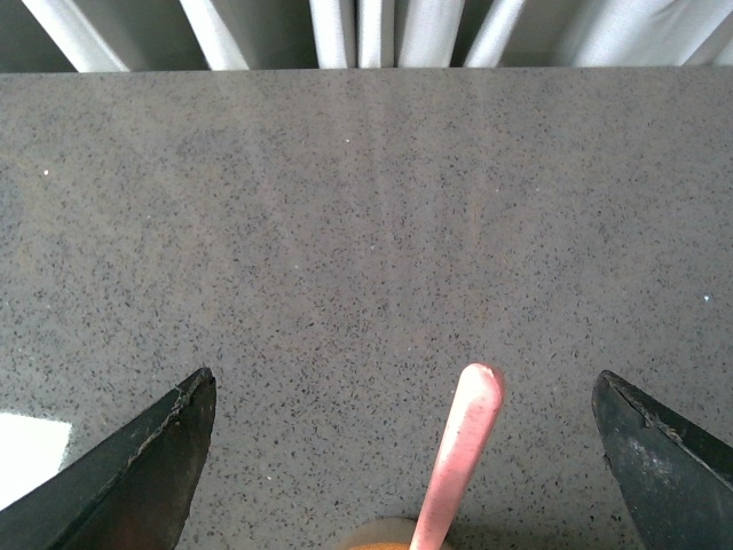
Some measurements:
Operator: Is distance camera to the surface at [32, 495] smaller than 0.1 meters?
Robot: yes
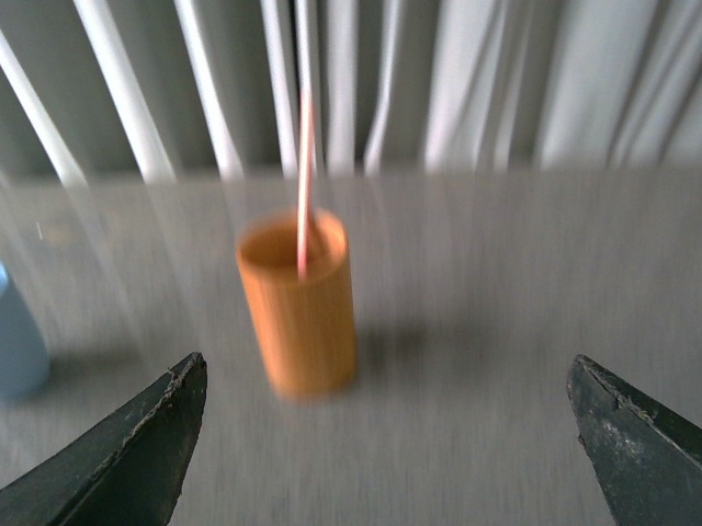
Operator: Is distance camera to the surface at [338, 410] smaller than 0.16 meters?
Robot: no
